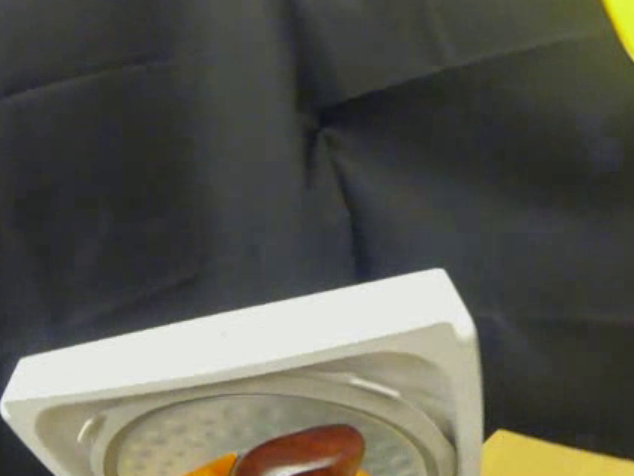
(1) Not the pixel distance, the real one: how far is the spot at pixel (618, 35) from the spot at pixel (237, 382)? In inches, please. No need to be exact. Number only.
Solution: 22
(2) camera to the spot at pixel (279, 109) distance pls
In inches, please. No need to be exact. Number only.
Solution: 28
(3) which is deeper the spot at pixel (237, 382) or the spot at pixel (126, 279)
Solution: spot at pixel (126, 279)
(4) Give me the range from the camera to the spot at pixel (618, 35). In inches, please. No need to be exact. Number only.
Solution: 16
